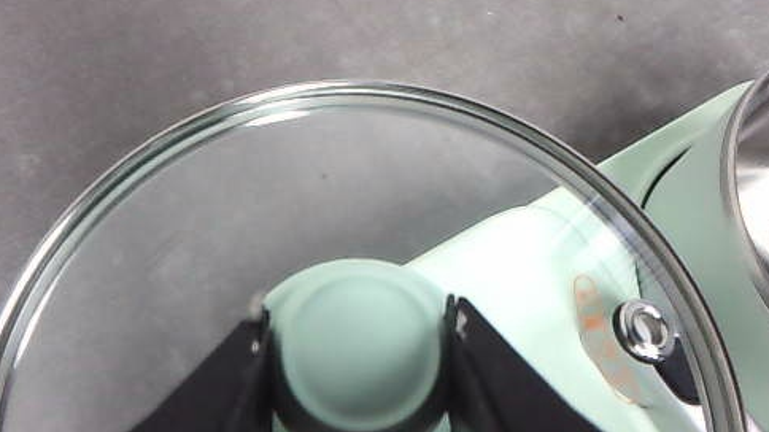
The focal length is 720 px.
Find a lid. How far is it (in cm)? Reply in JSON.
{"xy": [523, 245], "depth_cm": 16.6}
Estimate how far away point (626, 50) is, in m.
0.46
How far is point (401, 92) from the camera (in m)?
0.18
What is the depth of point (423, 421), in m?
0.11
